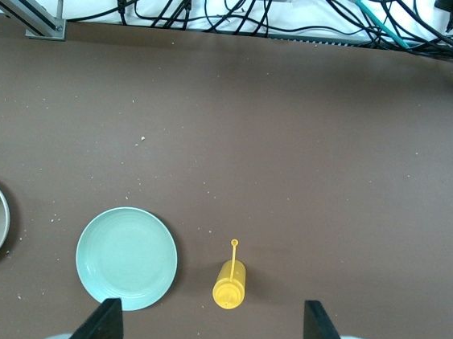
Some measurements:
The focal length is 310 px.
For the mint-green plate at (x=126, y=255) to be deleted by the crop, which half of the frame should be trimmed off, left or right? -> left
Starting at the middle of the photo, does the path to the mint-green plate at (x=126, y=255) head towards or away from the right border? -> away from
